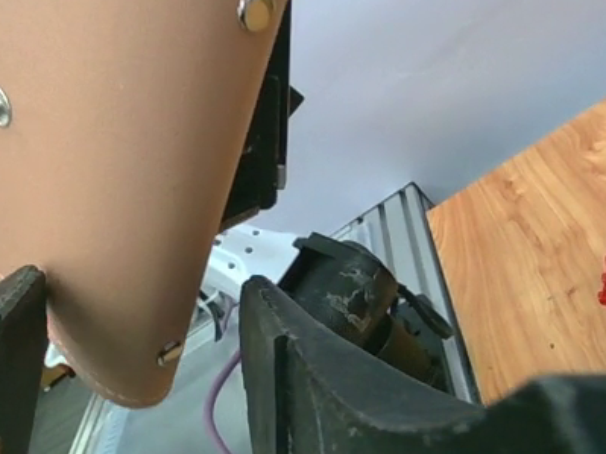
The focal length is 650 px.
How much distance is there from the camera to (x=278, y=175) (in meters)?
0.25

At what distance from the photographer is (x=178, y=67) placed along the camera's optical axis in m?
0.10

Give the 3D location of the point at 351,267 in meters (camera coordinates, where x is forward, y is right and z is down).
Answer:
(0.484, 0.032, 0.029)

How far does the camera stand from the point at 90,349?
141 millimetres

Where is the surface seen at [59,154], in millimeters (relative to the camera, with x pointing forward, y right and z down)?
(122, -48, -14)

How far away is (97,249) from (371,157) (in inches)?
26.72

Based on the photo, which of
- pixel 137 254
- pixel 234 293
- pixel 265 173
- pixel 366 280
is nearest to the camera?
pixel 137 254

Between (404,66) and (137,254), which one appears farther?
(404,66)

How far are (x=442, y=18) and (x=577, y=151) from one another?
0.608 feet

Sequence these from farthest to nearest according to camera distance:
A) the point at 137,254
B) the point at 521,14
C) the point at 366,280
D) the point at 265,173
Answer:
the point at 521,14 → the point at 366,280 → the point at 265,173 → the point at 137,254

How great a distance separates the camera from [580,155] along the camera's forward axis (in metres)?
0.64

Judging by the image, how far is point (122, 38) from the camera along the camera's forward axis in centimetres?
10.4

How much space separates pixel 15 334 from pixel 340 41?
2.136 ft

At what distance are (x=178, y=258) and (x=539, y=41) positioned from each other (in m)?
0.67

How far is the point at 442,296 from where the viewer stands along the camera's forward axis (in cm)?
62.5

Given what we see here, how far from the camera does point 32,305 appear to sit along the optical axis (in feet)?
0.40

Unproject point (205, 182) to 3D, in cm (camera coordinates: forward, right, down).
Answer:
(11.9, -1.8, -0.8)

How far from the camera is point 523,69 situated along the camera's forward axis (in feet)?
2.38

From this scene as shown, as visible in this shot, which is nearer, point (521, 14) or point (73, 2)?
point (73, 2)

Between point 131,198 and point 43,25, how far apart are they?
0.118 ft

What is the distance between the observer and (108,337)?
0.449 ft
